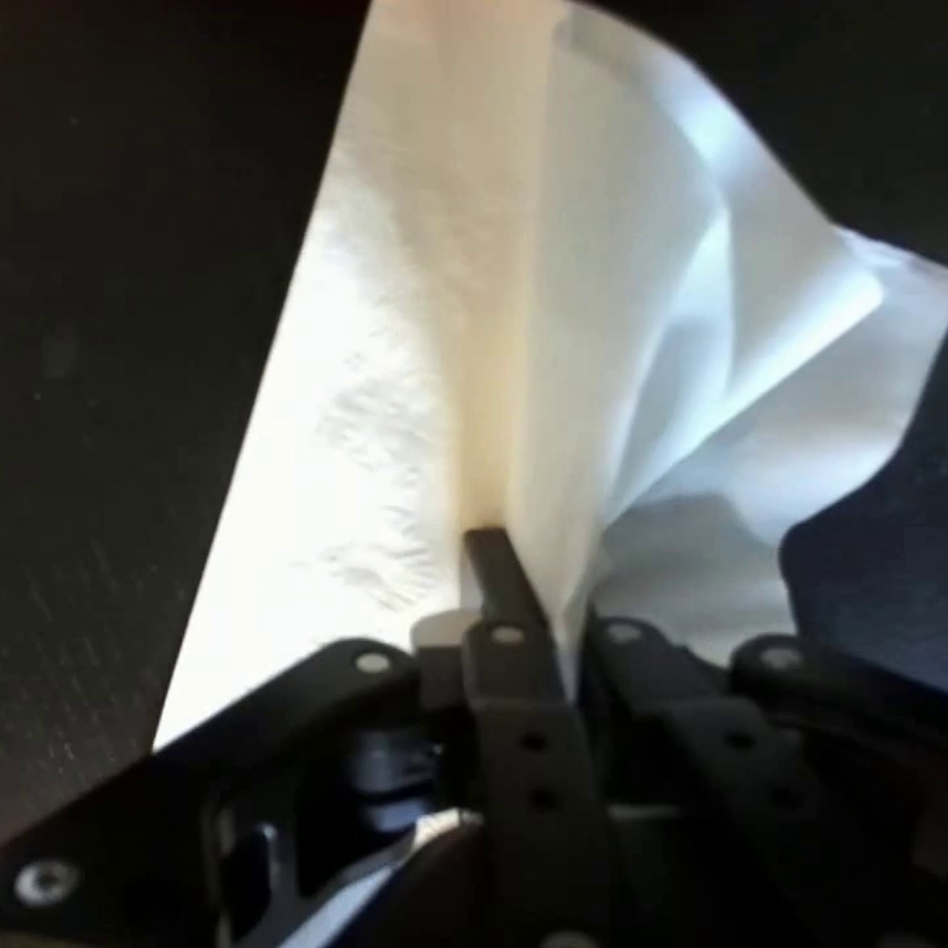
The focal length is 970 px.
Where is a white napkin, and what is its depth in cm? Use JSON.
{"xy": [595, 346], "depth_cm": 14.7}
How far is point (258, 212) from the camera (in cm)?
15.3
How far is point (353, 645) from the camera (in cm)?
12.1
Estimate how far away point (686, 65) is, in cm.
13.9
